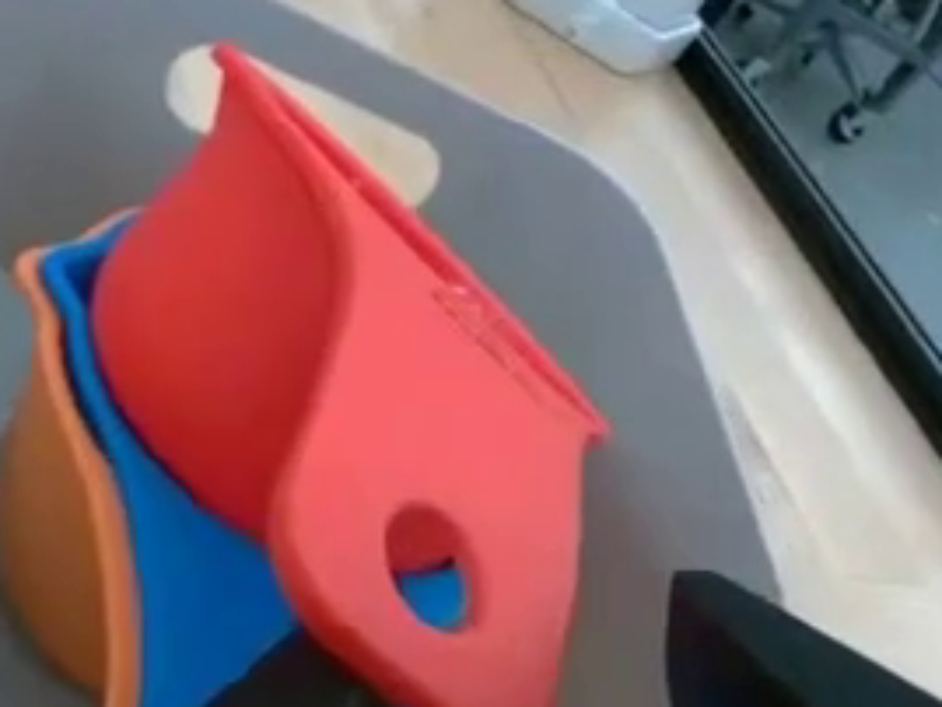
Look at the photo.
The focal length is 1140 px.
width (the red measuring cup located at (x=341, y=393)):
42 millimetres
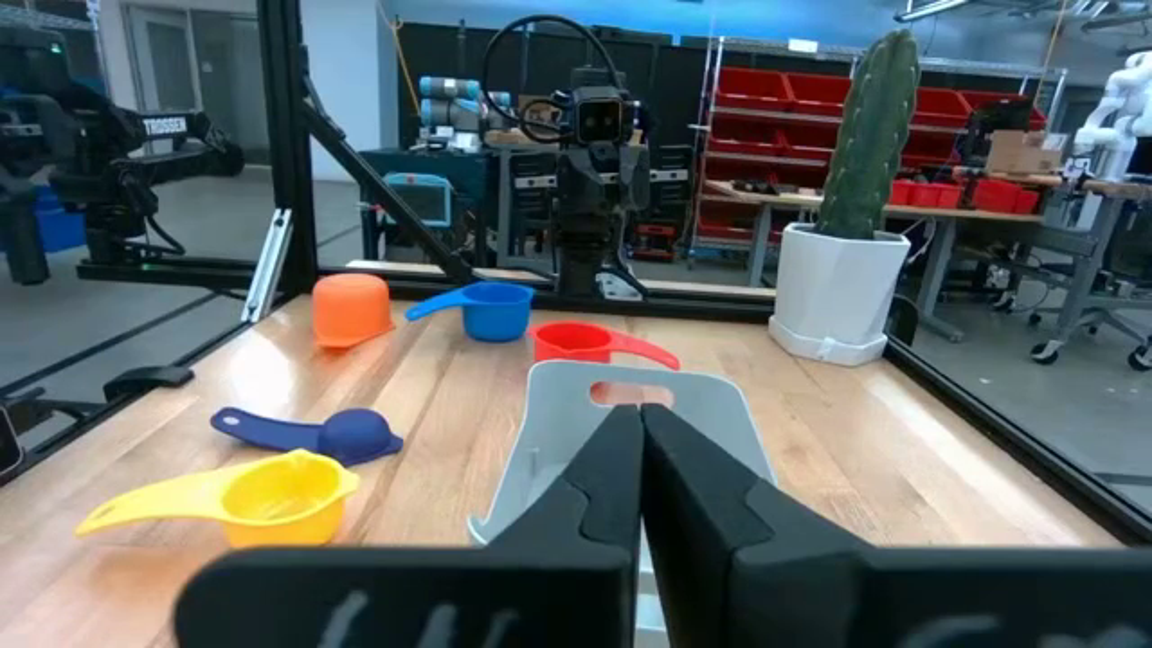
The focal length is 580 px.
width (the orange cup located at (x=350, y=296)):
75 millimetres
